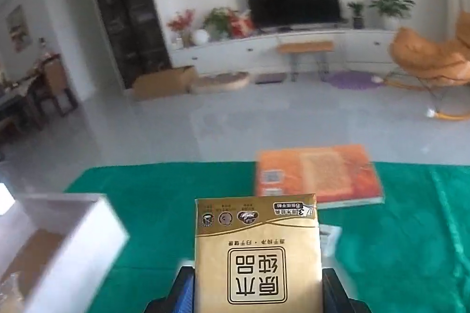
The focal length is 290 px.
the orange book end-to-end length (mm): 207
